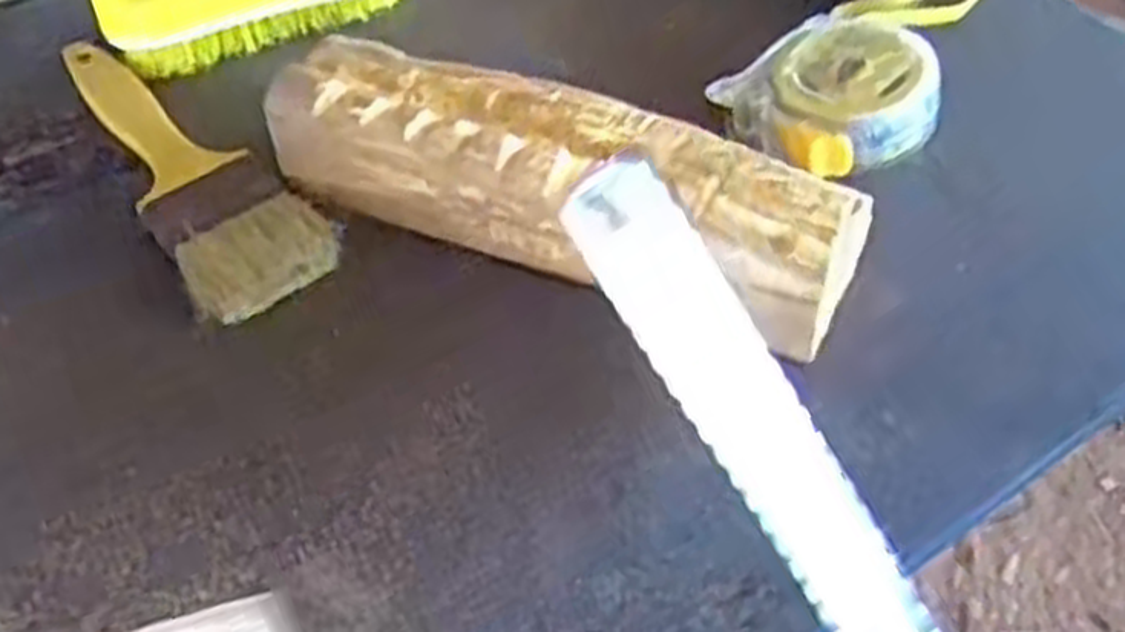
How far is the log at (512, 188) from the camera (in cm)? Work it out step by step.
Edges: (272, 83), (853, 278)
Real size across the line of sight: about 20.7 cm
Size in the image = sqrt((853 - 272)^2 + (278 - 83)^2) = 613 px
Focal length: about 1190 px
Depth = focal length * real size / size in the image = 1190 * 20.7 / 613 = 40.2 cm
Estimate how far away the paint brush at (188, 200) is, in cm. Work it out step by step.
Edges: (85, 40), (247, 320)
Real size across the line of sight: about 12.1 cm
Size in the image = sqrt((247 - 85)^2 + (320 - 40)^2) = 323 px
Depth = focal length * real size / size in the image = 1190 * 12.1 / 323 = 44.6 cm
